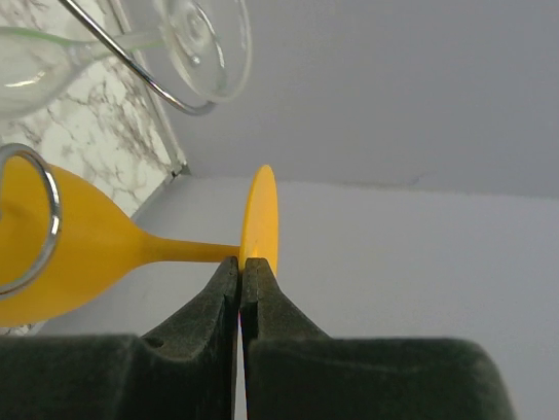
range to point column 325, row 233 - 57 centimeters
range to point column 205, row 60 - 18 centimeters
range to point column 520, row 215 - 52 centimeters
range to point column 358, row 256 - 53 centimeters
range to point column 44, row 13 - 45 centimeters
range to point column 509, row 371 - 39 centimeters
